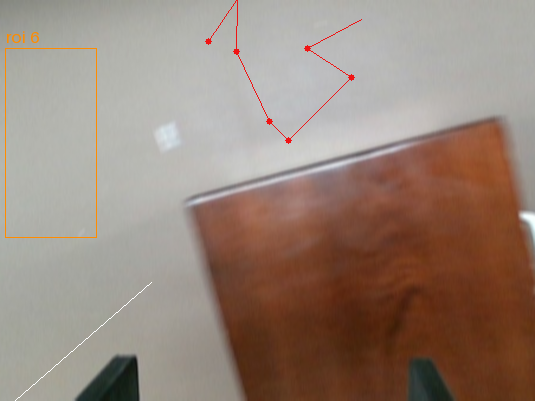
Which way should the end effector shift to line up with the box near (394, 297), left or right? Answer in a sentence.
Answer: I'd say right.
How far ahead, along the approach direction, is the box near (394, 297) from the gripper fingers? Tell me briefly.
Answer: Still 19.8 centimetres.
